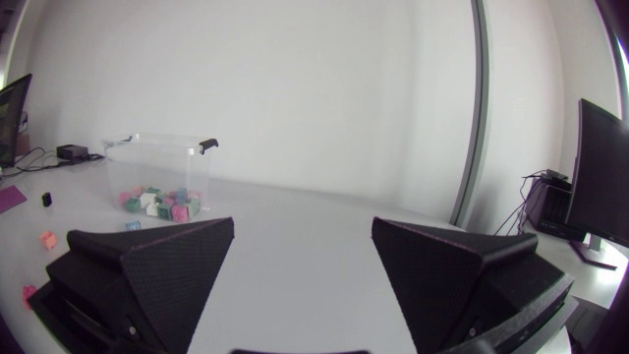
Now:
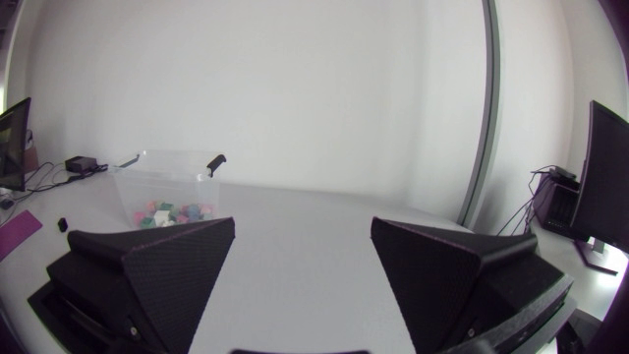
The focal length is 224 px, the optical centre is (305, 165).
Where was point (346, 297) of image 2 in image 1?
[338, 283]
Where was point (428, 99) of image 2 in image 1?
[419, 102]
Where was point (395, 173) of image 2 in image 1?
[386, 174]
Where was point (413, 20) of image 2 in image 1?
[405, 27]
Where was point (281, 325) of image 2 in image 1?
[266, 309]
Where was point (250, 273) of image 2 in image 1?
[234, 256]
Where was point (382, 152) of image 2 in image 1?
[373, 153]
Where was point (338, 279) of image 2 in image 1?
[329, 266]
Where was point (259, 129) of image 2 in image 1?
[252, 124]
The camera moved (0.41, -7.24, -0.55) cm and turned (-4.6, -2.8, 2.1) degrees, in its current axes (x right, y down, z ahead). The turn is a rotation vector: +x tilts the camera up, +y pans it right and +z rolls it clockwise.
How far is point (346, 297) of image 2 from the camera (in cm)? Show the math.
Match in image 1: (338, 283)
Lens distortion: too large to triangulate
Depth by eye ≈ 35.0 cm
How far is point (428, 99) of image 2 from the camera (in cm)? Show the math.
Match in image 1: (419, 102)
Lens distortion: too large to triangulate
Depth by eye ≈ 72.1 cm
